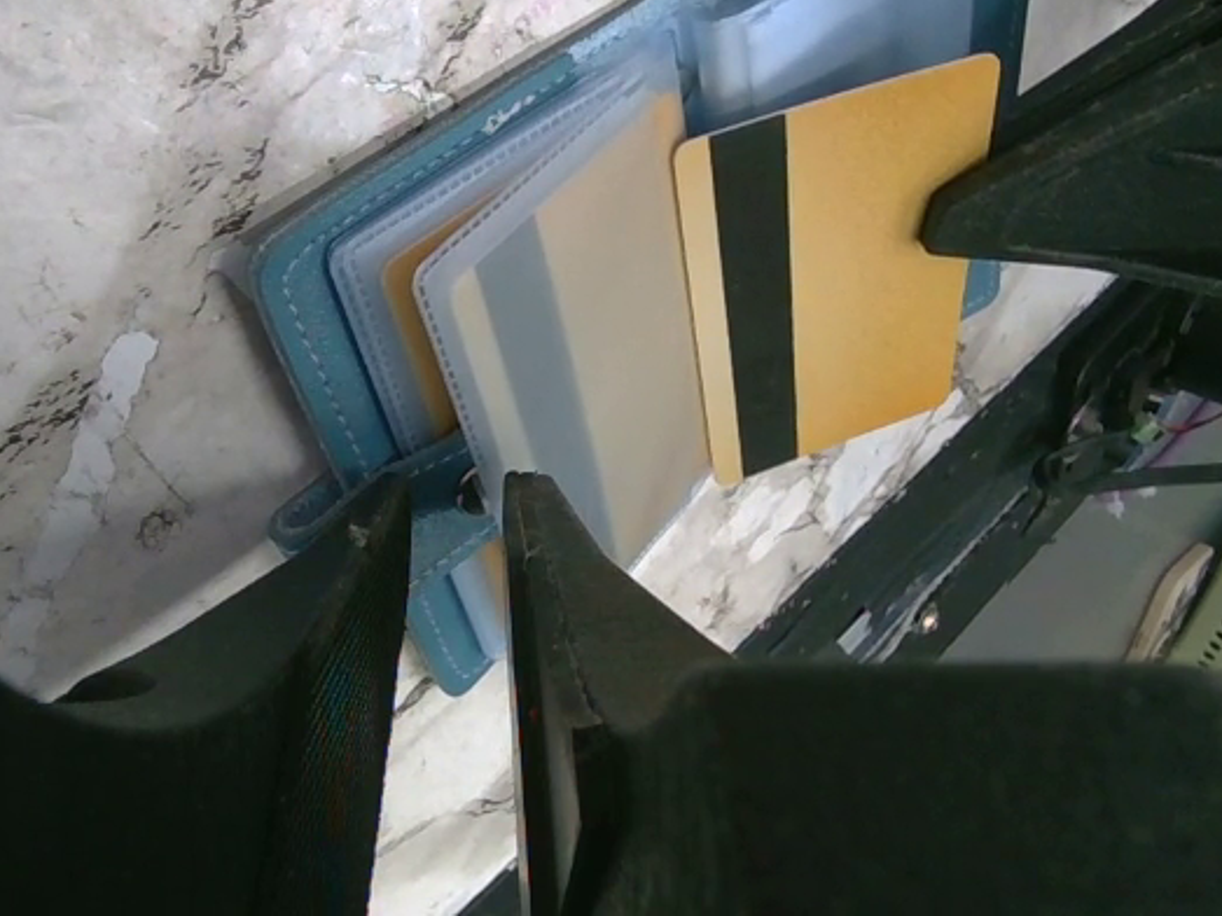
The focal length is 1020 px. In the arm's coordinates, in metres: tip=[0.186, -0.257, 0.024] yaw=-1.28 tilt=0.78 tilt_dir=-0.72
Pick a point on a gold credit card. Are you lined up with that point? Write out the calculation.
Gold credit card: at (849, 276)
Where the gripper would land if lowered straight down: (450, 490)
Offset right in the image ≈ 0.084 m
Offset up in the image ≈ 0.015 m
Image right, in the arm's axes = (cos(yaw), sin(yaw)) = (cos(-1.28), sin(-1.28)) = (0.287, -0.958)
Image up, in the arm's axes = (-sin(yaw), cos(yaw)) = (0.958, 0.287)
Move = offset right · image right + offset up · image up = 0.084 · (0.287, -0.958) + 0.015 · (0.958, 0.287) = (0.038, -0.076) m
New position = tip + move = (0.186, -0.257) + (0.038, -0.076) = (0.224, -0.333) m
Distance to move = √(0.038² + (-0.076)²) = 0.085 m
Lined up (within 0.02 m)? 0.085 ≥ 0.02, so no
